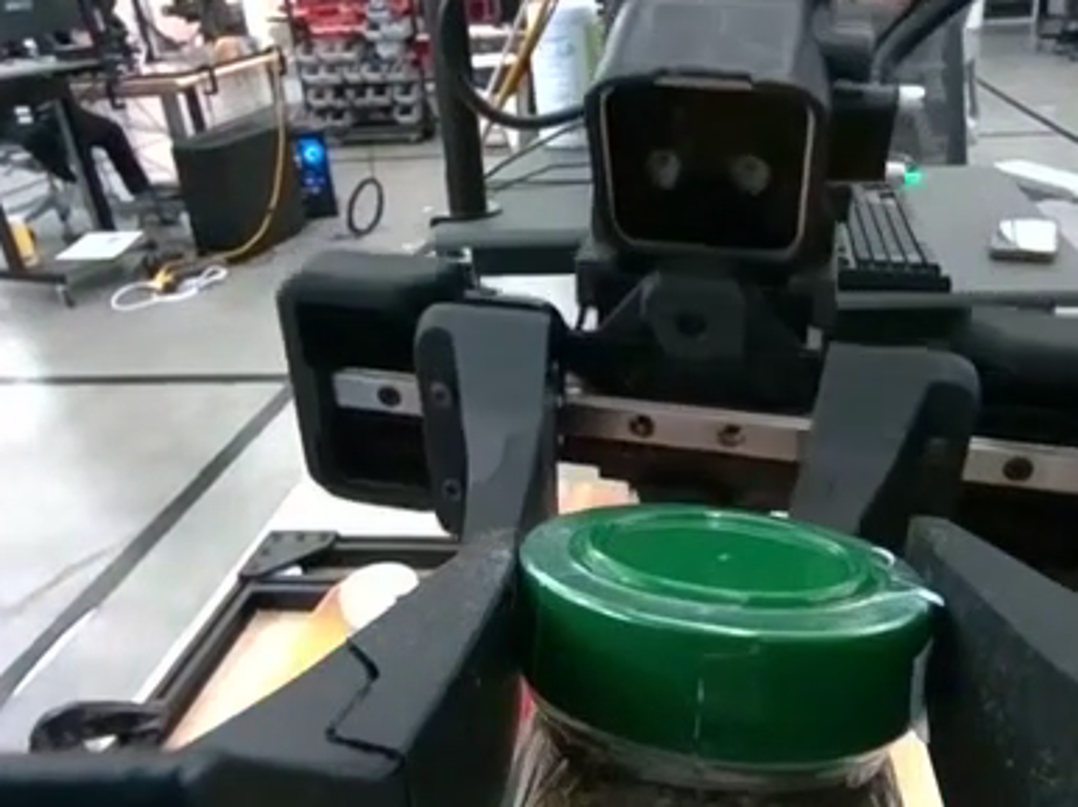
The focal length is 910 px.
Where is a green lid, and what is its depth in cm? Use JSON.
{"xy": [730, 643], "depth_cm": 7.9}
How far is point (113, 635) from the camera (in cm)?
211.2
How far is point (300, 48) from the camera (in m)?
5.370
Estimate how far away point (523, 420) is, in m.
0.177
